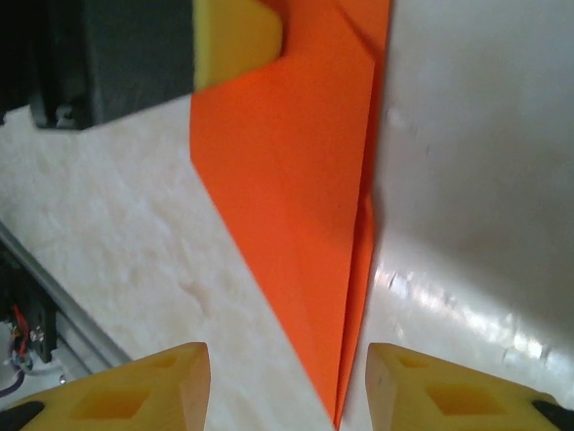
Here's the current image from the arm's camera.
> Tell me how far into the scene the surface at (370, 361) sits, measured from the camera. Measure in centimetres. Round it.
About 9 centimetres
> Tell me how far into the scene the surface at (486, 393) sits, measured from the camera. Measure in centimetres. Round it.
About 7 centimetres
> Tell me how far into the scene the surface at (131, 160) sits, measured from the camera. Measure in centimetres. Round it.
About 22 centimetres
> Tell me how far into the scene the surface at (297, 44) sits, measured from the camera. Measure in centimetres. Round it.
About 14 centimetres
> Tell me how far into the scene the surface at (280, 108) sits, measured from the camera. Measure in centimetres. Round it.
About 15 centimetres
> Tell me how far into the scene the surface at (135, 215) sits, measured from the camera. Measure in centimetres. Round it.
About 23 centimetres
